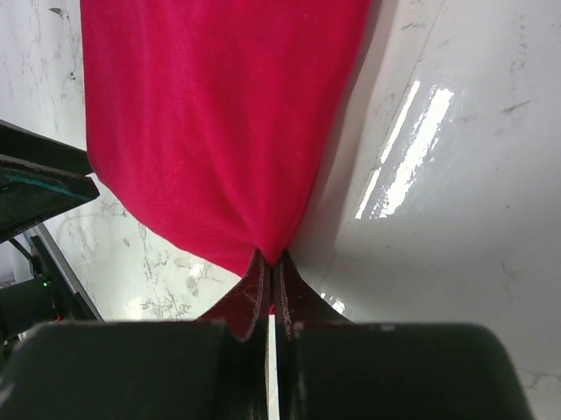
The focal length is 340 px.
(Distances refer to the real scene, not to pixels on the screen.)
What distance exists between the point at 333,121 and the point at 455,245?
57mm

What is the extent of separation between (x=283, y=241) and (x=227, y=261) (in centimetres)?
4.0

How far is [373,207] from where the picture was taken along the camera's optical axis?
11.8 cm

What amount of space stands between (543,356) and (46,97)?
421 mm

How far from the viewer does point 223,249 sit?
163 millimetres

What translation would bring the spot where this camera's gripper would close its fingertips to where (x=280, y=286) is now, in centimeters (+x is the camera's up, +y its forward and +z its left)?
(-0.2, -4.6, -0.2)

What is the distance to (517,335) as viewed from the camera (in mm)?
95

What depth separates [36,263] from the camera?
48.4 cm

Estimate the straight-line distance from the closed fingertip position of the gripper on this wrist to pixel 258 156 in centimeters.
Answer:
4.6

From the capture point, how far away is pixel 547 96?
8.1cm

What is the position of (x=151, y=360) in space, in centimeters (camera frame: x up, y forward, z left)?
(-1.4, 3.2, 1.2)

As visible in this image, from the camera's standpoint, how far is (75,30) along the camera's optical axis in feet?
0.844

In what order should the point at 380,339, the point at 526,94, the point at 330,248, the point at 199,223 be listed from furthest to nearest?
the point at 199,223 → the point at 330,248 → the point at 526,94 → the point at 380,339

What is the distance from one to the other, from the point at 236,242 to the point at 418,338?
12.8 cm

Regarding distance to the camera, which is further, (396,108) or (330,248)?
(330,248)

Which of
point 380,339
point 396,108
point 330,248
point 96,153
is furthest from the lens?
point 96,153

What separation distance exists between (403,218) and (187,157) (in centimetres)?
10.0

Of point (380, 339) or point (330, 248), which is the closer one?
point (380, 339)

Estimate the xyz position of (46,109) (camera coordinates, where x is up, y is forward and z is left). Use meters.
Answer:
(0.105, 0.350, 0.241)

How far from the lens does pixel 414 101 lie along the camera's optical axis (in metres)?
0.102

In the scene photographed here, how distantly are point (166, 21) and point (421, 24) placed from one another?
0.108 m

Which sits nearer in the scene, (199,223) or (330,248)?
(330,248)

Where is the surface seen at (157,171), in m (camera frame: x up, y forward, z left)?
(0.020, 0.175, 0.062)

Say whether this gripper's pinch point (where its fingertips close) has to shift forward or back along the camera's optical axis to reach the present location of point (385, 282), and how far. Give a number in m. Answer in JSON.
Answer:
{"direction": "back", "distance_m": 0.028}

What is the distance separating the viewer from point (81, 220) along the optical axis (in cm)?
34.5

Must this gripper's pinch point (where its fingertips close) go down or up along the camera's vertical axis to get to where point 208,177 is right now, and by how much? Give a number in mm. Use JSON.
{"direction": "up", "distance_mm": 36}

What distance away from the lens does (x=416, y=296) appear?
11.4cm
